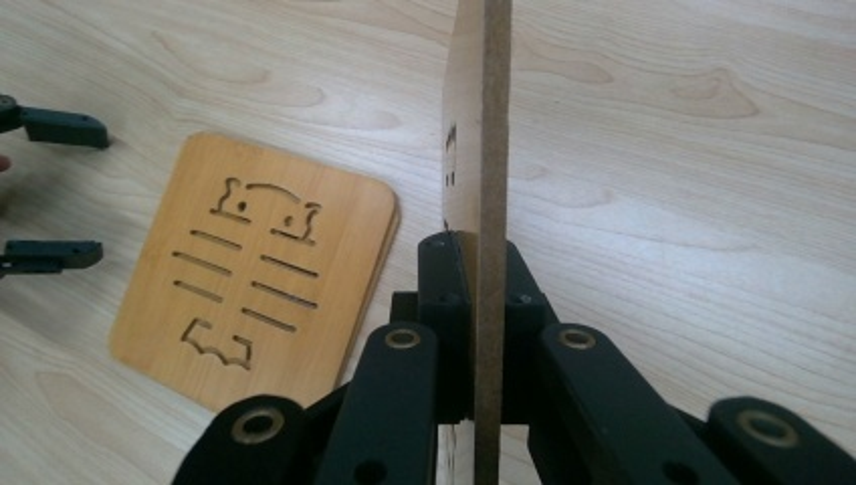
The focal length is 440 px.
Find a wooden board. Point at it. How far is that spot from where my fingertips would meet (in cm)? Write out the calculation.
Where the fingertips would meet: at (461, 267), depth: about 11.2 cm
Wooden board: at (241, 310), depth: about 23.4 cm
Forward = object depth - fingertip depth = 23.4 - 11.2 = 12.2 cm
Right of the fingertips: about -10.8 cm
Down from the fingertips: about 3.0 cm
Total distance = sqrt(forward^2 + right^2 + down^2) = sqrt(12.2^2 + (-10.8)^2 + 3.0^2) = 16.6 cm
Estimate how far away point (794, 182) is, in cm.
19.5
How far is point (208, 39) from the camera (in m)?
0.28
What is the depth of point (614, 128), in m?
0.22
